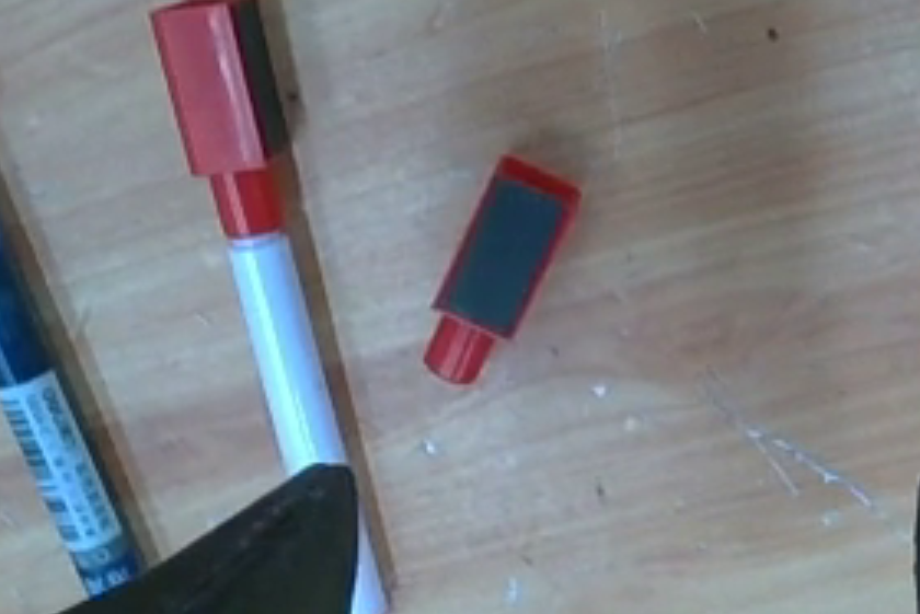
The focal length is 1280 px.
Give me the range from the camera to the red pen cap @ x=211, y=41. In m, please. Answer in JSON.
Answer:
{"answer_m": 0.173}
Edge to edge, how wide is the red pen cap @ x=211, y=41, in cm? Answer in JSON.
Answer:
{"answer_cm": 1.4}
